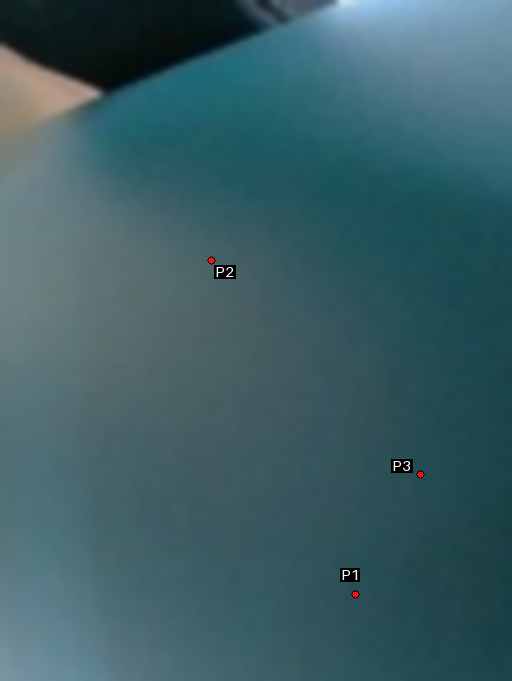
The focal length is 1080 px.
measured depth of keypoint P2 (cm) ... 5.7
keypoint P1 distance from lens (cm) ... 4.5
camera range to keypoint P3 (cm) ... 4.3
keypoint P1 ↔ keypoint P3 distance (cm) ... 0.6
